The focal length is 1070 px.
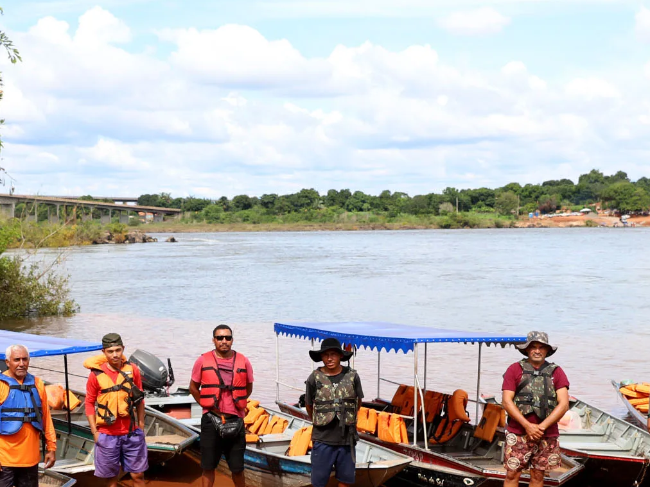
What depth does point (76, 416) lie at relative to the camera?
1274 cm

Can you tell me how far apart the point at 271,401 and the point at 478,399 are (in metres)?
5.74

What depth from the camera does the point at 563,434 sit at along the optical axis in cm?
1226

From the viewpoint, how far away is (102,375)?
27.7 ft

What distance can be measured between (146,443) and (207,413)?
2.09 meters

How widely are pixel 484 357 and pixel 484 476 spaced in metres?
14.8

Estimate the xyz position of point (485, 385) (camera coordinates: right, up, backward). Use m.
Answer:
(3.00, -2.71, -20.79)

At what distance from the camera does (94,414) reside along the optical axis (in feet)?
28.0

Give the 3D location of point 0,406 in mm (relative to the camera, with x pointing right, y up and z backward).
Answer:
(-2413, -1214, -7705)

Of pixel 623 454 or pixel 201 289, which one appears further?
pixel 201 289

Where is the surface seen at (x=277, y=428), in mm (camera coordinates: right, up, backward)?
(-542, -2132, -12225)

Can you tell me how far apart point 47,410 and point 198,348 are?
60.5 feet

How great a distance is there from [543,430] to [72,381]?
48.9 ft

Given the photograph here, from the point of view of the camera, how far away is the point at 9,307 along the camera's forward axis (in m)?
30.1

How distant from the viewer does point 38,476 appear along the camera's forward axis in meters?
8.43

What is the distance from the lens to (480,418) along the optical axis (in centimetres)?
1221

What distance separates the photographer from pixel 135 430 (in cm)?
869

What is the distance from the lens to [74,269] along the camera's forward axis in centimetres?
6227

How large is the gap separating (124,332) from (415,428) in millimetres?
20567
